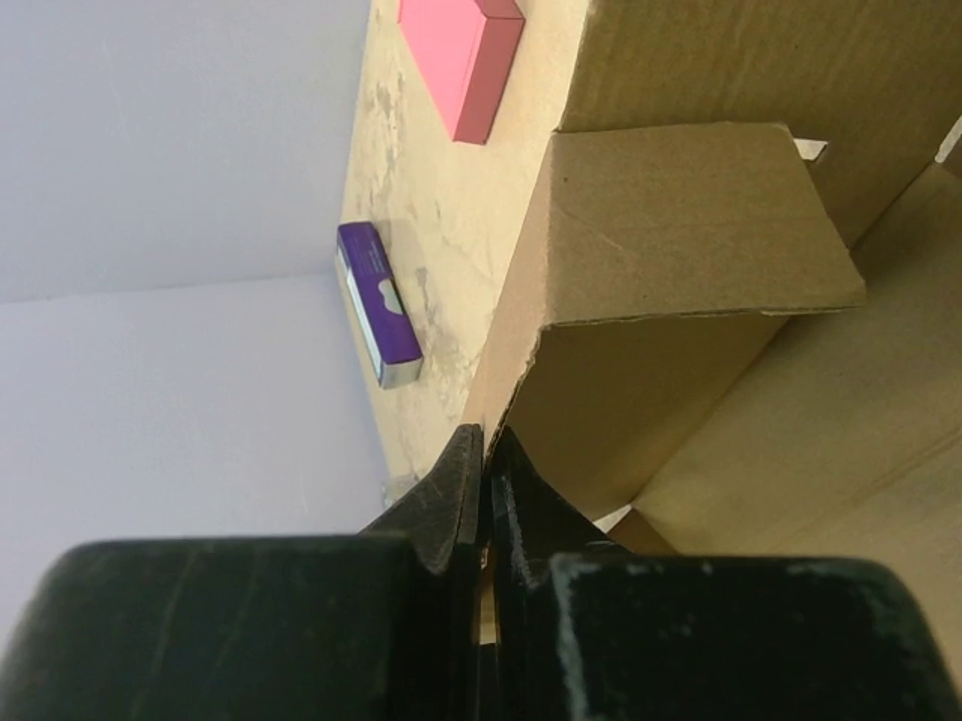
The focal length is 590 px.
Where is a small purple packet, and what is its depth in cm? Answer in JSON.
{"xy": [393, 346], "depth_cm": 58.4}
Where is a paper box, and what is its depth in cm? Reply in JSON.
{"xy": [672, 244], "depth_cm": 8.9}
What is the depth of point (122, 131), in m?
0.595
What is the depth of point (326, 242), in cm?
87.6
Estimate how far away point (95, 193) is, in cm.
65.6
